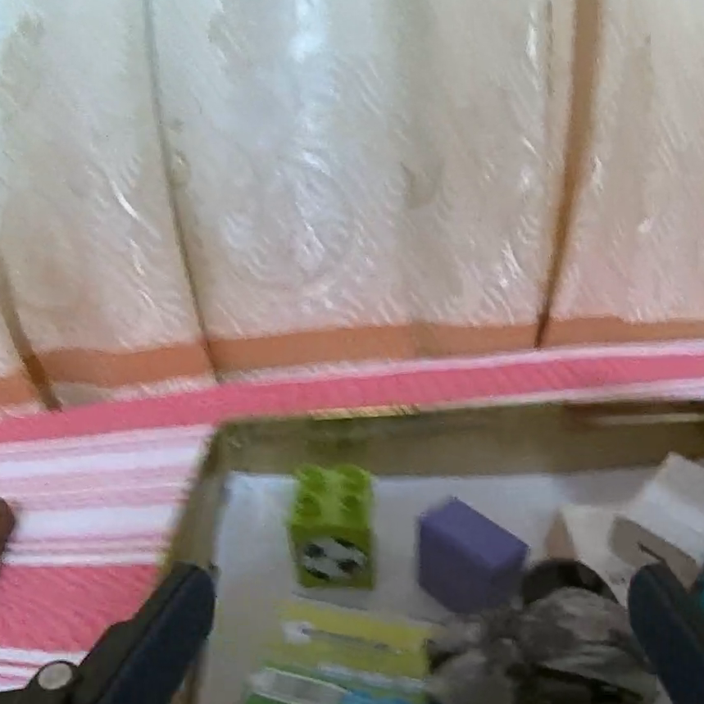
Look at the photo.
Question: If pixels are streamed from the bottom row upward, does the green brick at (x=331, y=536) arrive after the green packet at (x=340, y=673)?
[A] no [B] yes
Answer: B

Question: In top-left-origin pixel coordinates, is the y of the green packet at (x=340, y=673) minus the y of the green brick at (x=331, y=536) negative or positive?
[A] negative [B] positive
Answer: B

